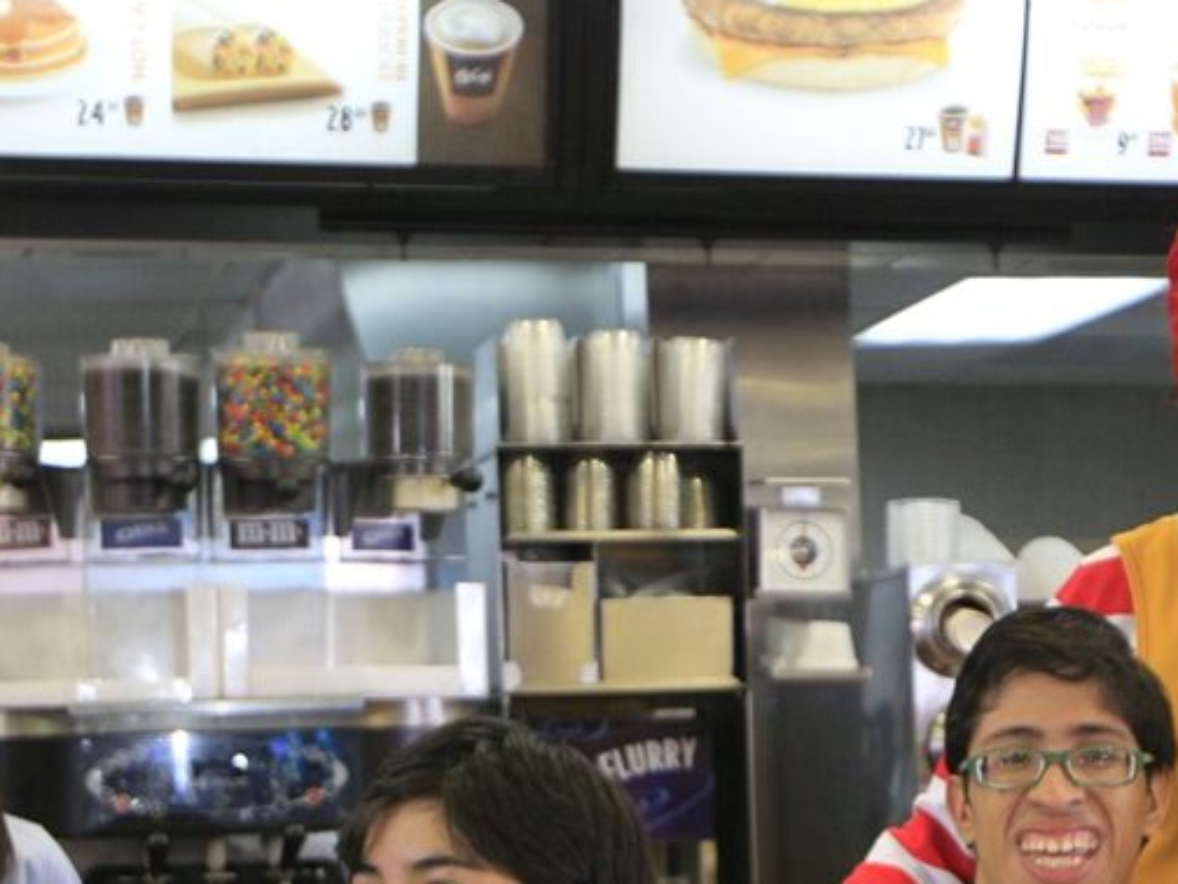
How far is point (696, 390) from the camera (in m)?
4.40
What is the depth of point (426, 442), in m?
4.14
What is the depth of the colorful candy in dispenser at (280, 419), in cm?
404.7
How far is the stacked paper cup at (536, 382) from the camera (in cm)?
431.2
